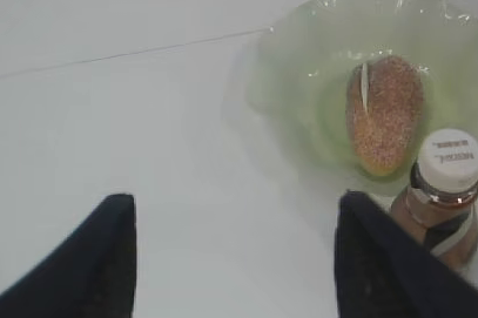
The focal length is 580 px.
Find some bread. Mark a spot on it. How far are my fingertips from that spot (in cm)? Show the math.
Where the fingertips would meet: at (235, 234), depth ≈ 12.0 cm
Bread: at (383, 129), depth ≈ 45.5 cm
Ahead = object depth − fingertip depth = 45.5 − 12.0 = 33.5 cm
Right of the fingertips ≈ 12.3 cm
Down from the fingertips ≈ 0.6 cm
Straight-line distance = √(ahead² + right² + down²) = √(33.5² + 12.3² + 0.6²) = 35.7 cm
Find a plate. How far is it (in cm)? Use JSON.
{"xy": [344, 29], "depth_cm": 56.4}
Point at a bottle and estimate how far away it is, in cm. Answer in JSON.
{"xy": [432, 209], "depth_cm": 32.7}
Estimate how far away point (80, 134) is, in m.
0.568
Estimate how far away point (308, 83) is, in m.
0.553
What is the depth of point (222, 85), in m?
0.578
